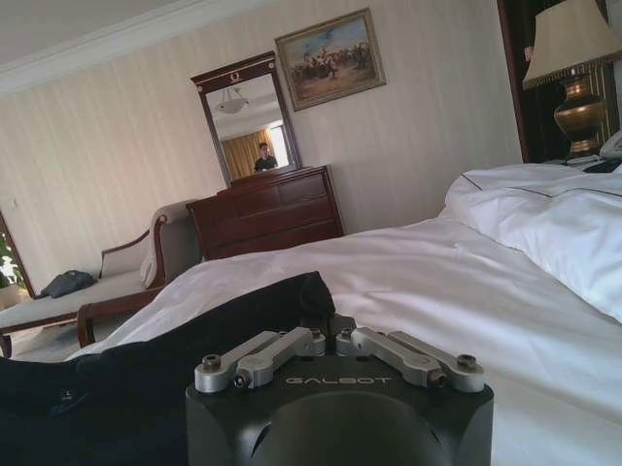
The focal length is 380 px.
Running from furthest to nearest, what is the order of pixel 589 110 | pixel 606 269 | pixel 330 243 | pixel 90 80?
pixel 90 80
pixel 589 110
pixel 330 243
pixel 606 269

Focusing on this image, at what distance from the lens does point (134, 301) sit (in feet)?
5.199

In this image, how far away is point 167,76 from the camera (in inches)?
130.14

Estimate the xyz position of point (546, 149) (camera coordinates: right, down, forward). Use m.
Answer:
(1.846, -0.670, 2.913)

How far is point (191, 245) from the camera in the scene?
128.41 inches

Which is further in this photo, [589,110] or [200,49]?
[200,49]

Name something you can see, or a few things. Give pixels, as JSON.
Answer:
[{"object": "T-shirt", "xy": [193, 335]}]

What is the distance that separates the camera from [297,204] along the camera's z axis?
2.932 metres

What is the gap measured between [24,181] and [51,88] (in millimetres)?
934

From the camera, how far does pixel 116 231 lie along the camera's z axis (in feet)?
12.011

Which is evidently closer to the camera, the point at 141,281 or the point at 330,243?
the point at 330,243

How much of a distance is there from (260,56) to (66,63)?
5.766ft

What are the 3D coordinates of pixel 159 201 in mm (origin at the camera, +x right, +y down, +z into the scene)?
(-1378, -321, 3549)

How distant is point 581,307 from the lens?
53.4cm

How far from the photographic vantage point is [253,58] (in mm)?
3123

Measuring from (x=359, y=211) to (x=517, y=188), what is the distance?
2.475m

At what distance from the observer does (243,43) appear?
10.439ft

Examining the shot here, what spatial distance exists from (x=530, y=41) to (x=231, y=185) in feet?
8.541
